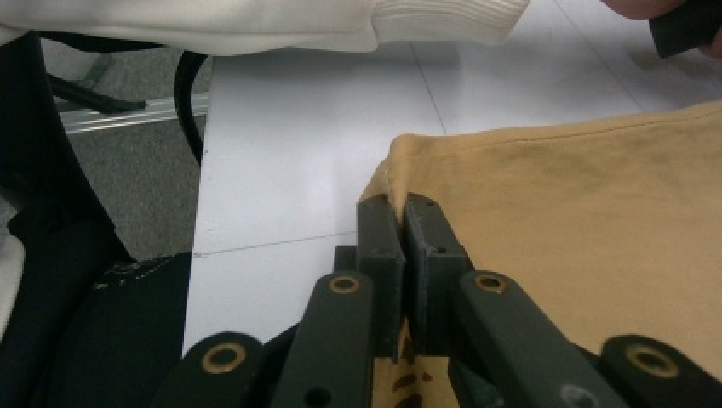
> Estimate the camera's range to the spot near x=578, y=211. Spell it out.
Fourteen centimetres.
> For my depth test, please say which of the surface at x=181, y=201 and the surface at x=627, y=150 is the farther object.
The surface at x=181, y=201.
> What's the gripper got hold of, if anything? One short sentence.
The gripper is pinching the edge of a tan cloth near its corner.
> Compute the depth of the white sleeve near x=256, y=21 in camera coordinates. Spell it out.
Sixteen centimetres.
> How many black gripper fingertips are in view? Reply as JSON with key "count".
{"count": 2}
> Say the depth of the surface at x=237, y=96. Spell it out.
Eighteen centimetres.
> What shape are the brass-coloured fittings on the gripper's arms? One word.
Round
